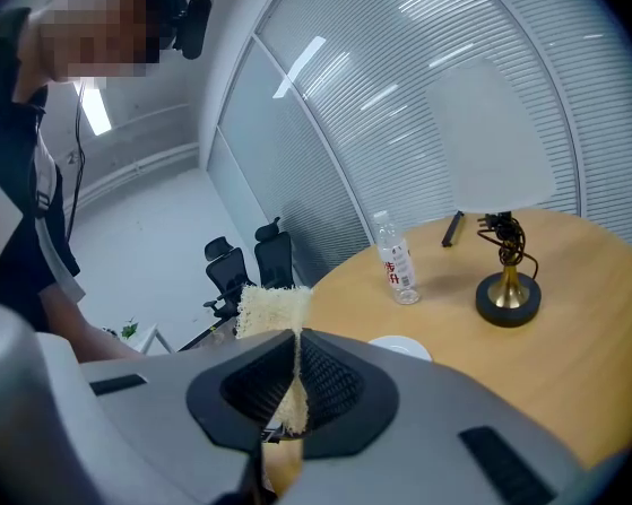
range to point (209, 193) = 2.46m
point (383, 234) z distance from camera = 0.35m
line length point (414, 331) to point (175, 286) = 3.02m
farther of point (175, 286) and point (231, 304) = point (175, 286)
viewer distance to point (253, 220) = 2.08m
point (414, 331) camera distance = 0.31m
